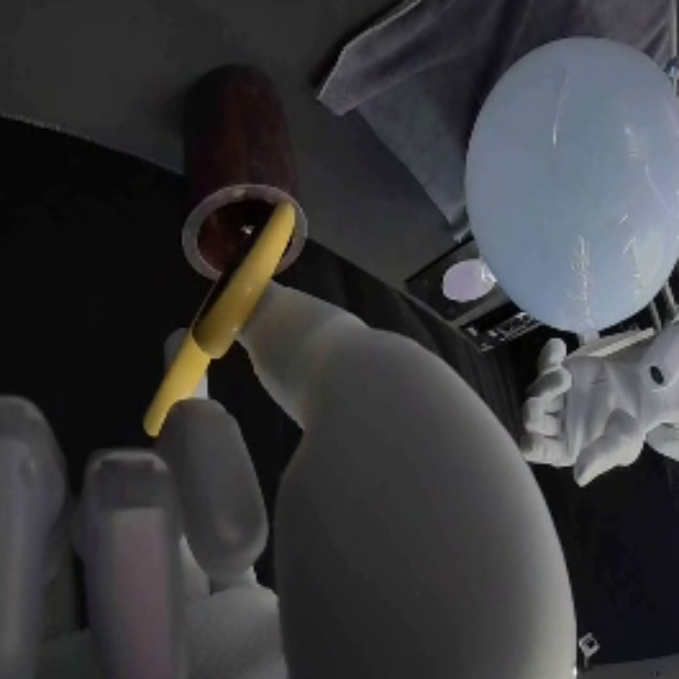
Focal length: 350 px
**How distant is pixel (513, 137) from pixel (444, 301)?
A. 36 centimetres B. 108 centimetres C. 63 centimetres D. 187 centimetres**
A

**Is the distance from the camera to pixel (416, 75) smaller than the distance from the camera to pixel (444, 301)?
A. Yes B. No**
A

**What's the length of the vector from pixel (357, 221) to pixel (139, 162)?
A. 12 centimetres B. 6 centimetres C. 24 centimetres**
C

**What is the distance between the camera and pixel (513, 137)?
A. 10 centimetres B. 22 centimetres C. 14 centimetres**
B

